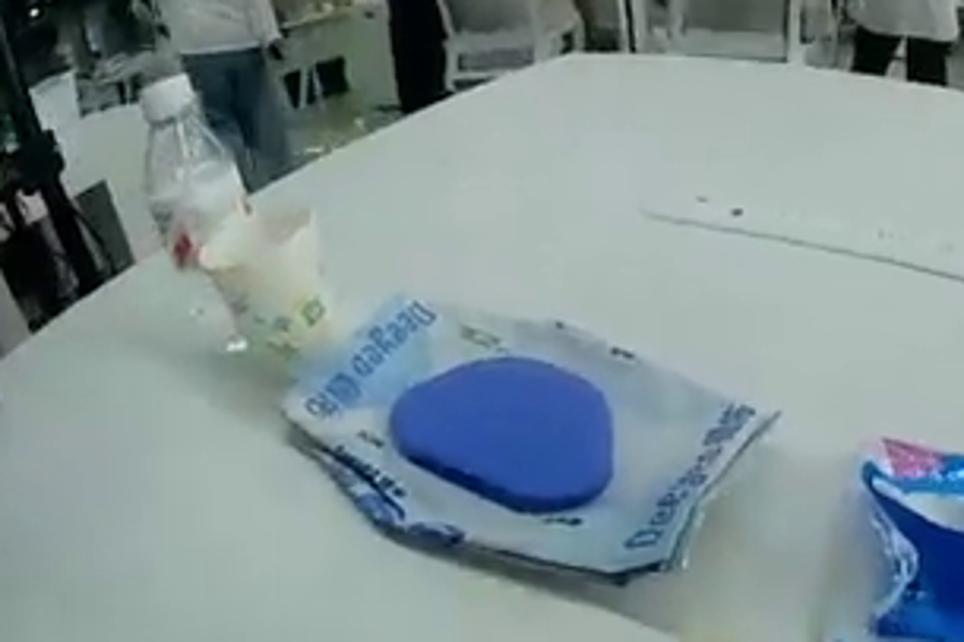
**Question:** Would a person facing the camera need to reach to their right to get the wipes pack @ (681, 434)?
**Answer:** no

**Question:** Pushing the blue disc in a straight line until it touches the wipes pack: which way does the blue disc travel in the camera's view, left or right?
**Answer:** right

